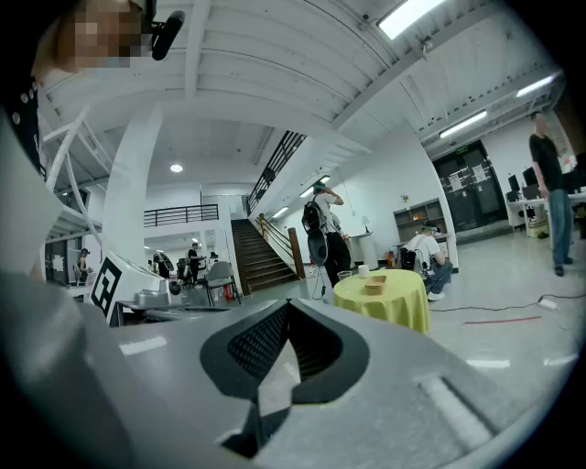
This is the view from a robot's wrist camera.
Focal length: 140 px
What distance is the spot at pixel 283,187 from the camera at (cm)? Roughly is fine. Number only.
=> 335
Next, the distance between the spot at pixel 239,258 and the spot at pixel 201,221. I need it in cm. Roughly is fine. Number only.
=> 426
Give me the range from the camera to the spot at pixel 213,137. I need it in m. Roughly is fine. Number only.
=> 4.09
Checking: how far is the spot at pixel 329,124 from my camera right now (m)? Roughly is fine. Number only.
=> 1.71
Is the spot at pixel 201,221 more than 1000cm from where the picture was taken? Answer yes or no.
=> No.
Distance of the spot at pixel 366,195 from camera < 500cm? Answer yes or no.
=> Yes.
